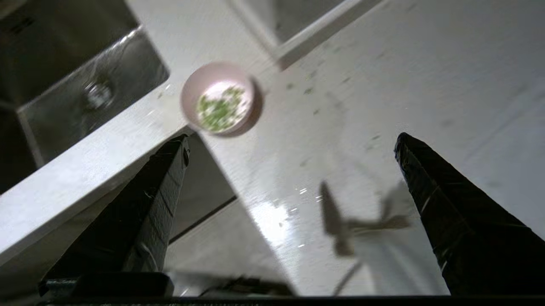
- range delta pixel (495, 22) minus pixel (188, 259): -0.856 meters
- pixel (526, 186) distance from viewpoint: 0.363 meters
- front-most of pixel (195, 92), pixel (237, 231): pixel (195, 92)
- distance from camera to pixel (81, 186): 0.485 meters
